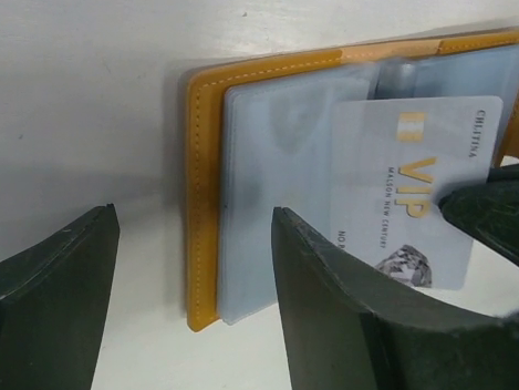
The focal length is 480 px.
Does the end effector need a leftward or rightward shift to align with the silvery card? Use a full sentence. To center on the silvery card, the arm must translate right.
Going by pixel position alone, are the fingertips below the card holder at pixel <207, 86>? Yes.
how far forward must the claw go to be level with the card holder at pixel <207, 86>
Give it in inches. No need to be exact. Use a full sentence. Along the tool axis, the card holder at pixel <207, 86> sits beyond the tool tip by 1 inch.
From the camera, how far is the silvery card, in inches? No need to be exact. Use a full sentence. From the lens, the silvery card is about 7 inches away.
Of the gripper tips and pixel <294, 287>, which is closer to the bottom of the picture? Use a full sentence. Pixel <294, 287> is closer to the bottom edge than the gripper tips.
